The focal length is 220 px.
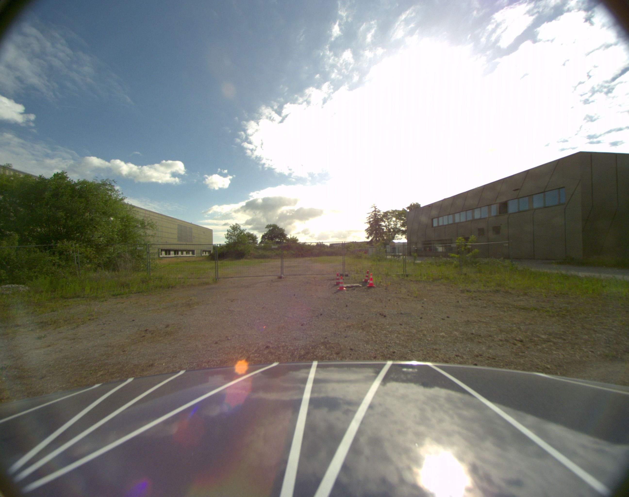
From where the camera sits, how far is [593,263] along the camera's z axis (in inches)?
643

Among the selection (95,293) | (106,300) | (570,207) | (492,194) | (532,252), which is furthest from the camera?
(492,194)

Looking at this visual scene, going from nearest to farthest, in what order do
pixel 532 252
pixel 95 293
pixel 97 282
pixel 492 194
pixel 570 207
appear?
pixel 95 293, pixel 97 282, pixel 570 207, pixel 532 252, pixel 492 194

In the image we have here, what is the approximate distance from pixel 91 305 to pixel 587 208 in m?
35.2

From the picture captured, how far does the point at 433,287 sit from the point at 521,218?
24886 mm

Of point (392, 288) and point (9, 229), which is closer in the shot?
point (392, 288)

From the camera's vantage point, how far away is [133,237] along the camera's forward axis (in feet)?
50.7

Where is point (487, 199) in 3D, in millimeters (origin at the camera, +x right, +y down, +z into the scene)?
(23021, -6869, 29554)

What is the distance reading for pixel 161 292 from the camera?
897 cm

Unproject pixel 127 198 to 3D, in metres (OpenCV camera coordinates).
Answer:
(-15.49, -4.31, 18.17)

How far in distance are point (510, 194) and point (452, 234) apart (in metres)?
10.4

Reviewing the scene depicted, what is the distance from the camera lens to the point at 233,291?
30.7ft

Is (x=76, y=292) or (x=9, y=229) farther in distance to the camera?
(x=9, y=229)

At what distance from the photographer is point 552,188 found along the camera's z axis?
875 inches

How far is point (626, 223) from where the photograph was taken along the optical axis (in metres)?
20.6

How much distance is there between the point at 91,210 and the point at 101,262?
3263mm

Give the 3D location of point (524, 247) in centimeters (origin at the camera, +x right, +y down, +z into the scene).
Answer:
(2357, -37, 2492)

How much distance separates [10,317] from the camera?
18.7 ft

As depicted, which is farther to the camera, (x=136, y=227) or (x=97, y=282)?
(x=136, y=227)

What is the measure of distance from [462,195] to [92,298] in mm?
41495

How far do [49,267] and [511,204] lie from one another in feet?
137

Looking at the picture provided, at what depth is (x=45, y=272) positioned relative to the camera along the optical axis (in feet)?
33.5

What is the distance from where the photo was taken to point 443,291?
879 centimetres
